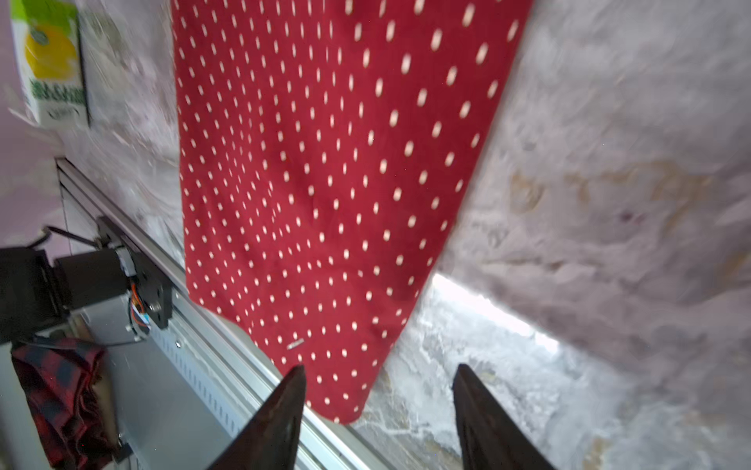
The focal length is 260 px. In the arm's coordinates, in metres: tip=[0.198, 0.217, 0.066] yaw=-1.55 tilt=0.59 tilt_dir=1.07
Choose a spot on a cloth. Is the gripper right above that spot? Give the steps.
Cloth: pixel (337, 100)
Where the gripper would land: (431, 310)
Error right in the image ≈ -0.052 m
Error up in the image ≈ 0.105 m
Image right, in the arm's axes = (cos(yaw), sin(yaw)) = (cos(-1.55), sin(-1.55)) = (0.021, -1.000)
Image up, in the arm's axes = (-sin(yaw), cos(yaw)) = (1.000, 0.021)
Move = error right · image right + error up · image up = -0.052 · (0.021, -1.000) + 0.105 · (1.000, 0.021) = (0.104, 0.054) m
Goal = tip + move = (0.198, 0.217) + (0.104, 0.054) = (0.302, 0.271) m
Distance to move = √(0.104² + 0.054²) = 0.117 m
Lined up (within 0.02 m)? 0.117 ≥ 0.02, so no
